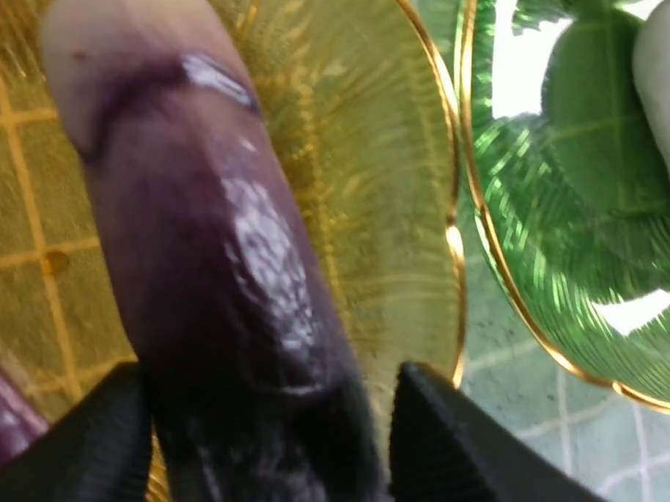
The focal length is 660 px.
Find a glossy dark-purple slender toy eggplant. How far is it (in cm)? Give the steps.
Location: (259, 400)
Endpoints: (108, 271), (300, 213)
Span in the image = √((300 − 108)² + (271 − 213)²) = 201 px
True span ≈ 3.2 cm
Distance from the camera = focal length × true span ÷ span in the image = 660 × 3.2 ÷ 201 = 10.5 cm
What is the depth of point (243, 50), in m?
0.205
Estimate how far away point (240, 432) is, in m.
0.098
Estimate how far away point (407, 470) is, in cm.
10.9
